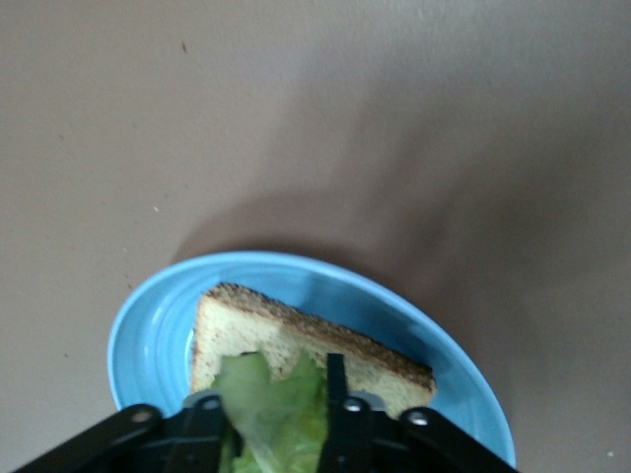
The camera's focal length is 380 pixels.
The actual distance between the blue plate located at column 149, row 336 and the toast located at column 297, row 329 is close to 9.1 centimetres.
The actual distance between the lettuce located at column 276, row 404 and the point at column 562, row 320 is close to 11.7 centimetres.
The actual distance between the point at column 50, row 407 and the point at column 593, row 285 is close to 36.0 centimetres.
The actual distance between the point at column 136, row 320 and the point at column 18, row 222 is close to 10.0 centimetres.
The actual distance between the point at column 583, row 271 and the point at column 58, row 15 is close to 23.8 centimetres.
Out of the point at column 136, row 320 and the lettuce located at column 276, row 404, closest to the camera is the lettuce located at column 276, row 404.
